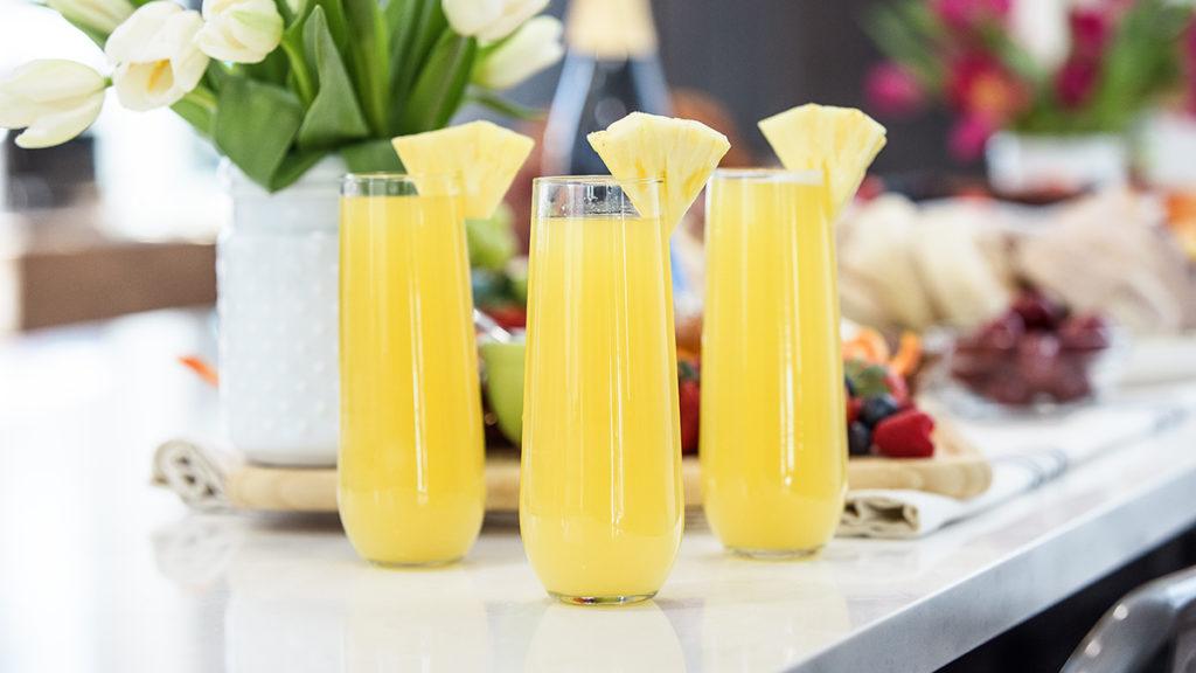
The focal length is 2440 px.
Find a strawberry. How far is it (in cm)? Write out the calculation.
Location: (689, 403)
Edge pixels: (688, 361), (689, 452)
Size in the image = sqrt((689 - 688)^2 + (452 - 361)^2) = 91 px
Real size: about 3.9 cm
Depth = focal length * real size / size in the image = 2440 * 3.9 / 91 = 104.6 cm
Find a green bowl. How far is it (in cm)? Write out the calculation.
Location: (505, 386)
Edge pixels: (500, 344), (516, 445)
Size in the image = sqrt((516 - 500)^2 + (445 - 344)^2) = 102 px
Real size: about 4.4 cm
Depth = focal length * real size / size in the image = 2440 * 4.4 / 102 = 105.3 cm
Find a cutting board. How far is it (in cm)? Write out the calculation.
Location: (505, 477)
Edge pixels: (224, 488), (989, 471)
Size in the image = sqrt((989 - 224)^2 + (488 - 471)^2) = 765 px
Real size: about 31.7 cm
Depth = focal length * real size / size in the image = 2440 * 31.7 / 765 = 101.1 cm
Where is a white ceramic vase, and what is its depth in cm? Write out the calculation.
Location: (282, 318)
Edge pixels: (279, 464), (284, 191)
Size in the image = sqrt((284 - 279)^2 + (464 - 191)^2) = 273 px
Real size: about 11.5 cm
Depth = focal length * real size / size in the image = 2440 * 11.5 / 273 = 102.8 cm
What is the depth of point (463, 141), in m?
0.93
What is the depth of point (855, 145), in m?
0.92
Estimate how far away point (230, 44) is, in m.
0.91
